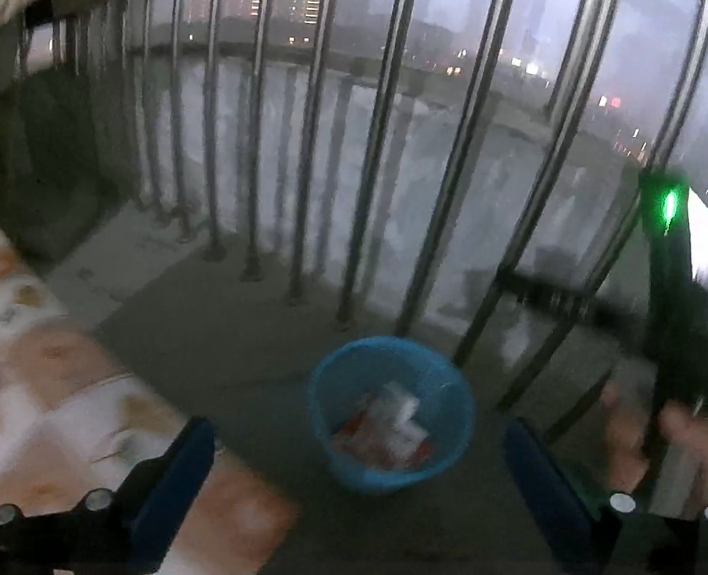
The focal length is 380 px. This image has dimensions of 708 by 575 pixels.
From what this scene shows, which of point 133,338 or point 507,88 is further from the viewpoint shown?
point 133,338

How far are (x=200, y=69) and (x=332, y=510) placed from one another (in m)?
0.988

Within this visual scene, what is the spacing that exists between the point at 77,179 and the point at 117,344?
0.899 meters

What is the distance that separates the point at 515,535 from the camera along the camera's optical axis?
1.700 feet

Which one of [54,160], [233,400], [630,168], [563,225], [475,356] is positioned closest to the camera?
[630,168]

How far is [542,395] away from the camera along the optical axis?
76.4 centimetres

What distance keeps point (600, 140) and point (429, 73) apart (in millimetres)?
290

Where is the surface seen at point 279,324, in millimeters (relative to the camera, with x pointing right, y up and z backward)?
(-169, -82, -846)

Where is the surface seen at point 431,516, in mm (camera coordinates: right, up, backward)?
(131, -382, -543)

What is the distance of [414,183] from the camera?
2.330 ft

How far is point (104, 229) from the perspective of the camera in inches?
41.71

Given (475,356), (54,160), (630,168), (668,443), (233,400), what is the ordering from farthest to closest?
(54,160) → (475,356) → (233,400) → (630,168) → (668,443)

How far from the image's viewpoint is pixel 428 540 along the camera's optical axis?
0.507 meters

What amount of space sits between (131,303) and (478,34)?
0.922 metres

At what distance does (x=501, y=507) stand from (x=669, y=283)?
60.9 centimetres

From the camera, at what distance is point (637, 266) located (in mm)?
523

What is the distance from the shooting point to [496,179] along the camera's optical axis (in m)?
0.617

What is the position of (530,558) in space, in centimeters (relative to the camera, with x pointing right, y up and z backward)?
(31.2, -46.4, -48.3)

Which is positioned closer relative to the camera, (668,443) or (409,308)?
(668,443)

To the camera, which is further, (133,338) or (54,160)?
(54,160)

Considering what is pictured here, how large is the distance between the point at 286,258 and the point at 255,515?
87.0 centimetres

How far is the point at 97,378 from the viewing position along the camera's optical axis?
0.202m

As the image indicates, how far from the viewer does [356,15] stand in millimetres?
523
